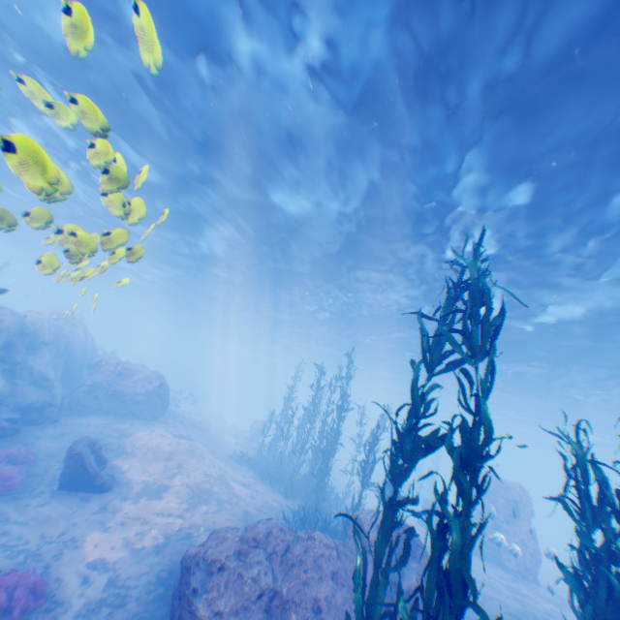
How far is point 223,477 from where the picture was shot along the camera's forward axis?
1369 centimetres

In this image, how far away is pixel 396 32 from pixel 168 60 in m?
7.48

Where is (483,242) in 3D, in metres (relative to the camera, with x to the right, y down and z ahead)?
(7.40, -2.87, 13.20)

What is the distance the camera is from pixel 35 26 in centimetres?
1073

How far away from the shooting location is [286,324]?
3378 centimetres

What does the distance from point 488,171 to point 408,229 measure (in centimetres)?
410

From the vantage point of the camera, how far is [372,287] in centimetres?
1994

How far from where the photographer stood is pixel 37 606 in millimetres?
6930

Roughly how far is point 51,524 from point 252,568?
267 inches

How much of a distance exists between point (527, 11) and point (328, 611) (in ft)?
44.5

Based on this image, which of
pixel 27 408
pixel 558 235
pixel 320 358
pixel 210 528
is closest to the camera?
pixel 210 528

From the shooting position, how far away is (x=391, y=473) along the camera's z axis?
204 inches

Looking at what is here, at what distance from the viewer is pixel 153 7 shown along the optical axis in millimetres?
8938

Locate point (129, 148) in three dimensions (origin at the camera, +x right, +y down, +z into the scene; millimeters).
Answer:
(-8815, -7870, 15125)

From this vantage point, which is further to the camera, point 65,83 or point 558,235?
point 65,83

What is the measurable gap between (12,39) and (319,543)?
20012 mm

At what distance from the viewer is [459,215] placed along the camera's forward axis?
40.3 ft

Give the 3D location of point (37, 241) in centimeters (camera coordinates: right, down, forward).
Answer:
(-3161, -792, 3594)

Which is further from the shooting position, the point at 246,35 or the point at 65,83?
the point at 65,83

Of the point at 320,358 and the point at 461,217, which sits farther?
the point at 320,358

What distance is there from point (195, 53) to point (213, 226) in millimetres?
10292

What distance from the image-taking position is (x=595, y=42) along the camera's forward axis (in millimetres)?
6711

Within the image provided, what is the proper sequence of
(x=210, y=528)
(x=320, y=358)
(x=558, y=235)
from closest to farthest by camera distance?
(x=210, y=528)
(x=558, y=235)
(x=320, y=358)
